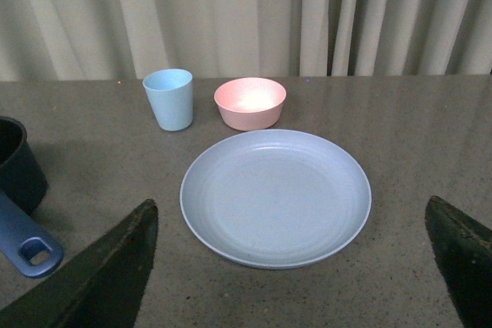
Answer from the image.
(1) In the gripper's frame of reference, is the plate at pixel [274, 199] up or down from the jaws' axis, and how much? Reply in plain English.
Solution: For the arm to point straight at the plate at pixel [274, 199], its up/down shift in the tool frame is 8 in down.
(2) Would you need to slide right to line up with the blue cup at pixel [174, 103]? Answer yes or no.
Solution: no
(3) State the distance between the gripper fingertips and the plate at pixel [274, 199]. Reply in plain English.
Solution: Measured from the fingertips, the plate is 13 in away.
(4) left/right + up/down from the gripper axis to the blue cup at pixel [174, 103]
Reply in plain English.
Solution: The in-plane displacement from the gripper axis to the blue cup at pixel [174, 103] amounts to 6 in to the left and 6 in down.
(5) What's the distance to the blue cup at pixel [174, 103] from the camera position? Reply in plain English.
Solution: The z-distance from the camera to the blue cup at pixel [174, 103] is 21 in.
